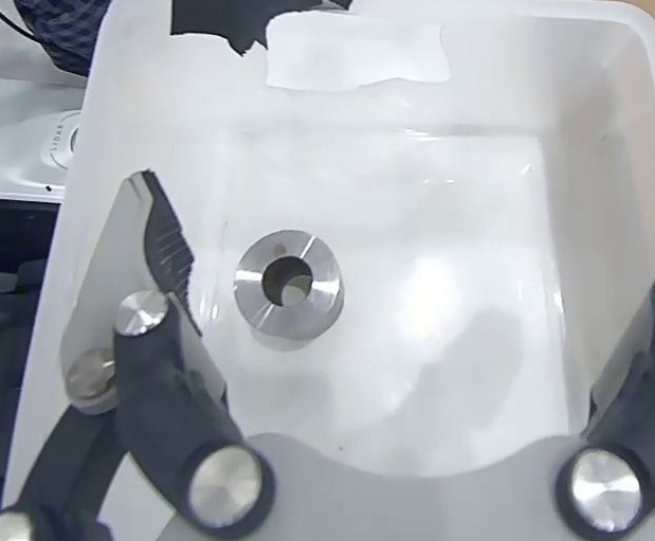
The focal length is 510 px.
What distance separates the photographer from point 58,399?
0.149 m

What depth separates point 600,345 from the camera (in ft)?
0.709

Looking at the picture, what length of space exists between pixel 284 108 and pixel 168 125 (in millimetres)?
56

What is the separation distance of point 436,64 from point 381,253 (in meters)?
0.095

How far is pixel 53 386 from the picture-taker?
0.492 ft

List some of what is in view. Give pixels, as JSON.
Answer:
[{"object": "silver metal ring", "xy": [287, 288]}]

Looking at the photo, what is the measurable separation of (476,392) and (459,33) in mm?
158

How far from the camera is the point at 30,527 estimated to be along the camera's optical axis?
0.278 ft

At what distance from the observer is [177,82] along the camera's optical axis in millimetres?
220

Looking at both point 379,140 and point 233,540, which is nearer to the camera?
point 233,540

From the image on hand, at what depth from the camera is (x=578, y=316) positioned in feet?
0.758

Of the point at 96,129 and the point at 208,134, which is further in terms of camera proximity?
the point at 208,134

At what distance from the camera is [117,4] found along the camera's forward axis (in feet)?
0.548

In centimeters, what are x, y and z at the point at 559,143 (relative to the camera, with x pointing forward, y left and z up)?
(24.0, -11.6, 6.2)

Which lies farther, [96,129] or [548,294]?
[548,294]

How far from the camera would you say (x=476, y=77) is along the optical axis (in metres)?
0.205

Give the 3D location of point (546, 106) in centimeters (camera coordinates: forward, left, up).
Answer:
(22.6, -10.4, 7.7)
